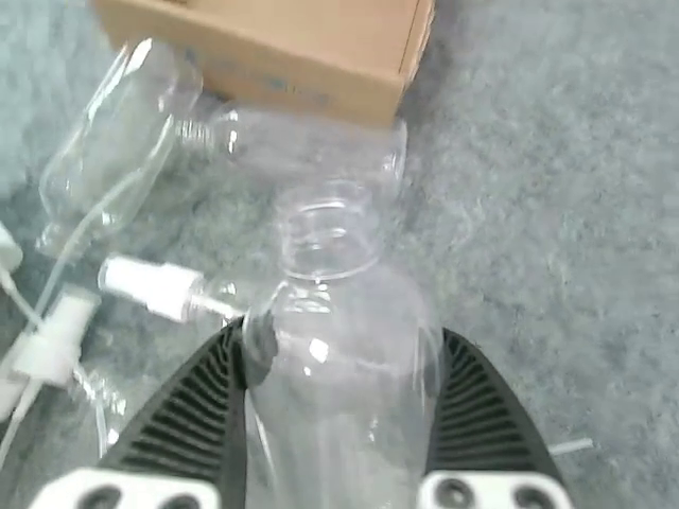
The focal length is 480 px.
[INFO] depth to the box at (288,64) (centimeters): 23
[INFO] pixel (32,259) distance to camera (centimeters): 25
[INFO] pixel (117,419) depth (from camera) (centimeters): 22
